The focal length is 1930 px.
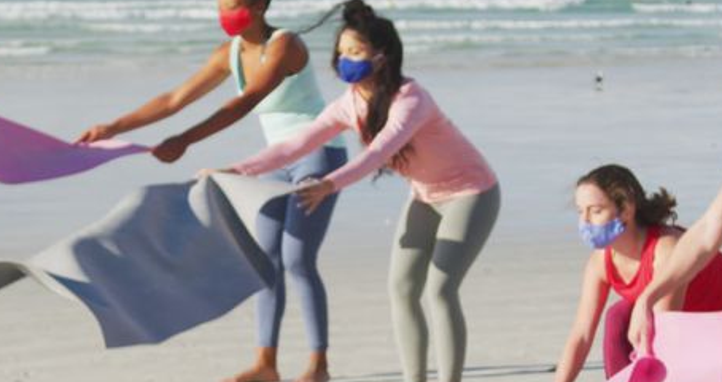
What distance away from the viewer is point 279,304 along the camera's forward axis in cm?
843

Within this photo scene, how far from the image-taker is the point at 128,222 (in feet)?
24.1

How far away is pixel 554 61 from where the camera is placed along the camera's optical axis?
32077 millimetres

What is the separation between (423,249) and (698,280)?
1.37 meters

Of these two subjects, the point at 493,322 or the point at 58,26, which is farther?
the point at 58,26

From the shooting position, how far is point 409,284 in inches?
302

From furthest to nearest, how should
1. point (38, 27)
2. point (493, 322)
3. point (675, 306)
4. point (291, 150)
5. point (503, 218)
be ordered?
point (38, 27)
point (503, 218)
point (493, 322)
point (291, 150)
point (675, 306)

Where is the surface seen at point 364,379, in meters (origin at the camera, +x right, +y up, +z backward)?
(0.02, -0.82, -8.39)

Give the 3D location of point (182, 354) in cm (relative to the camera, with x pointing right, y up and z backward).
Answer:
(-83, -76, -895)

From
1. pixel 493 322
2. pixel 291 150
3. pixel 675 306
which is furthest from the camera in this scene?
pixel 493 322

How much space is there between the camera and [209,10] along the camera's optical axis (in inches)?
1910

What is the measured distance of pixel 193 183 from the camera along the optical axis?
25.0ft

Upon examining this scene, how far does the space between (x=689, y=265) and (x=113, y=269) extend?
2.66 m

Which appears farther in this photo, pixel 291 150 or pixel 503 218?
pixel 503 218

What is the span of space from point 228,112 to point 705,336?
3159 millimetres

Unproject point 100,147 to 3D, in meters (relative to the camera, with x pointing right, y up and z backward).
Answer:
(-1.07, 0.18, -7.94)

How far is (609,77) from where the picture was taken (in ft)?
92.1

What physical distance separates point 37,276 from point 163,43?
30.4 m

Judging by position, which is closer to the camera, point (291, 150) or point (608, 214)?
point (608, 214)

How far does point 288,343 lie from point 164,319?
215 cm

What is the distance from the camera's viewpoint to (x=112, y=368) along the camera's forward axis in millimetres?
8565

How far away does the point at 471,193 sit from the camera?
7.54 meters

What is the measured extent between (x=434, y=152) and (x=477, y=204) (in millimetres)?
270
